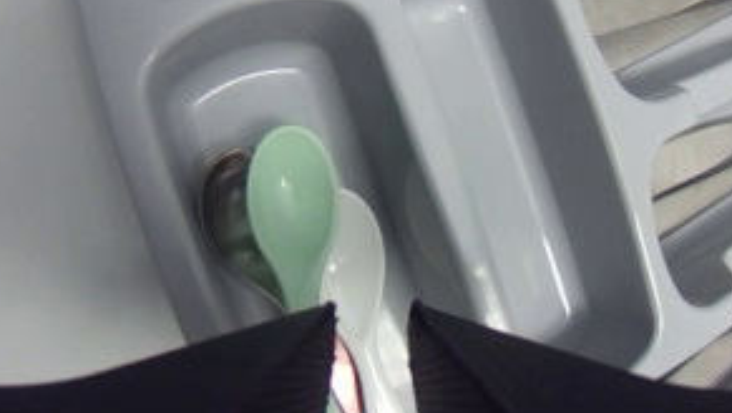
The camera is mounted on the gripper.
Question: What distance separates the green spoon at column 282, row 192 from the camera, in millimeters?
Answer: About 144mm.

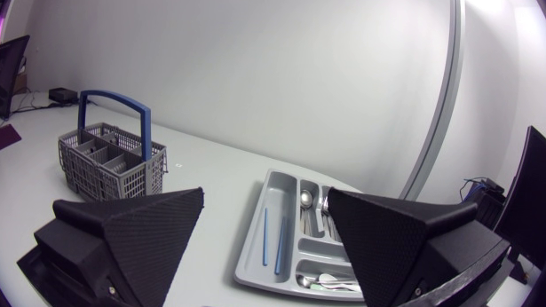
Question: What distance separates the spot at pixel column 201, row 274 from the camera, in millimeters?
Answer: About 261mm.

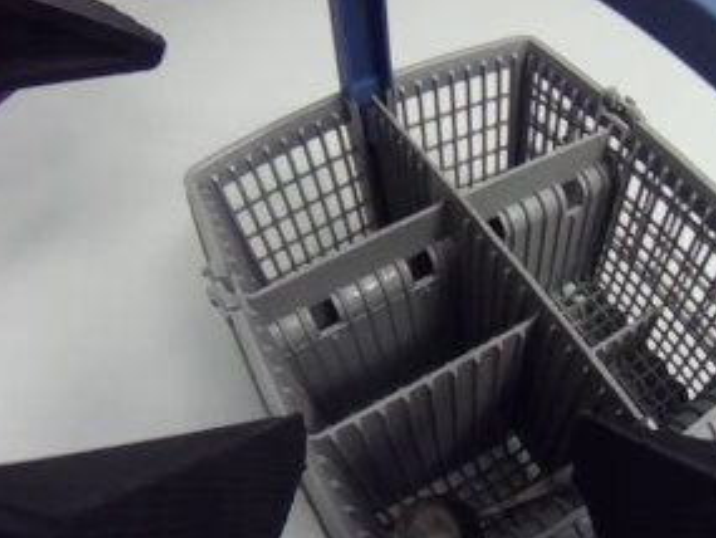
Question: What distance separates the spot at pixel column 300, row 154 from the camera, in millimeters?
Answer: About 370mm.

